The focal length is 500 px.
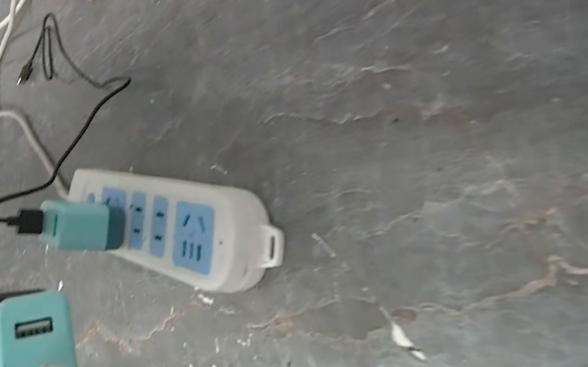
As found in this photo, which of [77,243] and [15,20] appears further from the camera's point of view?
[15,20]

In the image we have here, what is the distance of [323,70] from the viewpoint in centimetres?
26.3

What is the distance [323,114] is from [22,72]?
0.428 m

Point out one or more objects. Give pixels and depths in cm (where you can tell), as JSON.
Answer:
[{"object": "black cable", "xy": [82, 127]}, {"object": "small power strip", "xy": [215, 236], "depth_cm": 26.7}]

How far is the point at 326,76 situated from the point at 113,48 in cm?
22.7

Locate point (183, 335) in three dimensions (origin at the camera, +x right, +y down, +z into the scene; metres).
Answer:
(-0.072, 0.089, 0.324)

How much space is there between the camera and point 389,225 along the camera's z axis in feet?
0.783

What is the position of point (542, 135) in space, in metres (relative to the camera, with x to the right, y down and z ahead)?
(0.084, -0.018, 0.203)

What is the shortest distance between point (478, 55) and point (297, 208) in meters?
0.106

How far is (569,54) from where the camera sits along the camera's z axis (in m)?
0.198

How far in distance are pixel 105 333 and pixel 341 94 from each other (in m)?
0.261

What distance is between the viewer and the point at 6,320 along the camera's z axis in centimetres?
15.6

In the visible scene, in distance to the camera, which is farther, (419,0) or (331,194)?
(331,194)

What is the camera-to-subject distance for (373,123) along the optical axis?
24.4 centimetres

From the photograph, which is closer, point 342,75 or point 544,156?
point 544,156

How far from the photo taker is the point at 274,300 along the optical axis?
0.278 meters

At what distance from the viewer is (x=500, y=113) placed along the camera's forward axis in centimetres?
21.1

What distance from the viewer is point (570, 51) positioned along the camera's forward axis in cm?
19.8
